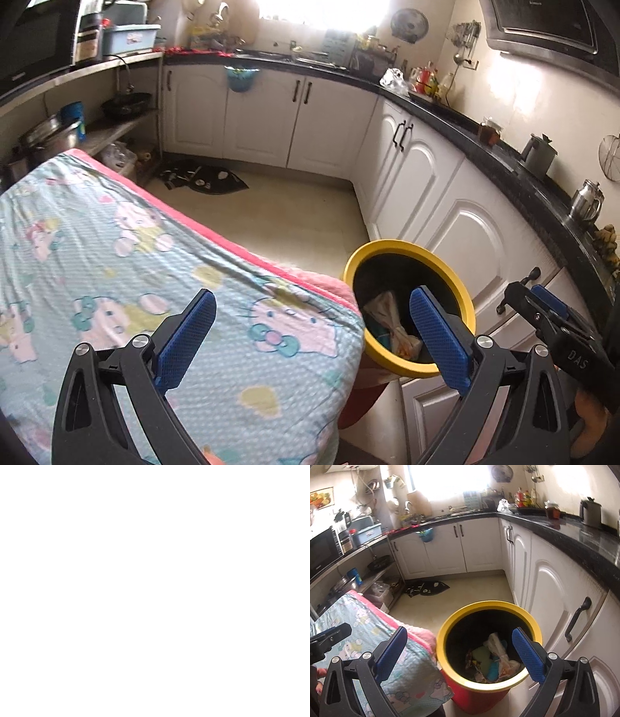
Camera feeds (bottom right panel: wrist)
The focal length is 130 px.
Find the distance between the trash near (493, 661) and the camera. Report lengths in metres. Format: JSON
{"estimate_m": 0.425}
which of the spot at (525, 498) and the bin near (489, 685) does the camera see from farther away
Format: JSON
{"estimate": "spot at (525, 498)"}
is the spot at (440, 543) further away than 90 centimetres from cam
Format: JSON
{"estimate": true}
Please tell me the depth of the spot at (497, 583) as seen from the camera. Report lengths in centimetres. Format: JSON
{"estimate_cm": 138.1}
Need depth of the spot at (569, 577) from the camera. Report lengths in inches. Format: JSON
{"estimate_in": 8.8}
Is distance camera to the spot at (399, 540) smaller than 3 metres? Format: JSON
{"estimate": true}
